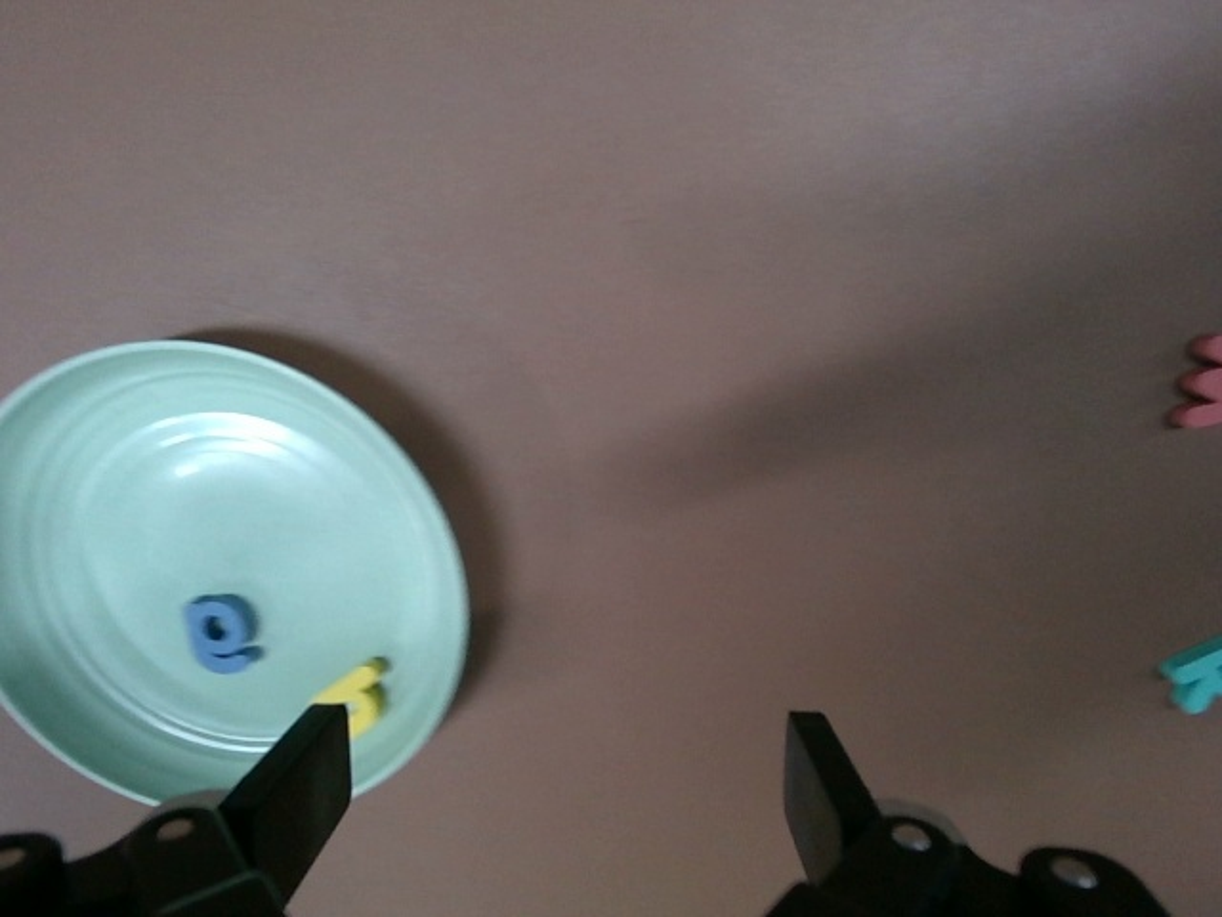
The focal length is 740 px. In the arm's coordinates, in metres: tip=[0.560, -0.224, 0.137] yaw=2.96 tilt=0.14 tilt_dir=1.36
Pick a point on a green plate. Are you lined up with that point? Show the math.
Green plate: at (176, 472)
Spot straight below the gripper: (592, 539)
Offset right in the image ≈ -0.165 m
Offset up in the image ≈ 0.033 m
Image right, in the arm's axes = (cos(yaw), sin(yaw)) = (cos(2.96), sin(2.96)) = (-0.984, 0.181)
Image up, in the arm's axes = (-sin(yaw), cos(yaw)) = (-0.181, -0.984)
Move = offset right × image right + offset up × image up = -0.165 × (-0.984, 0.181) + 0.033 × (-0.181, -0.984) = (0.156, -0.062) m
Goal = tip + move = (0.560, -0.224) + (0.156, -0.062) = (0.716, -0.286) m
Distance to move = √(0.156² + (-0.062)²) = 0.168 m
Lined up (within 0.02 m)? 0.168 ≥ 0.02, so no
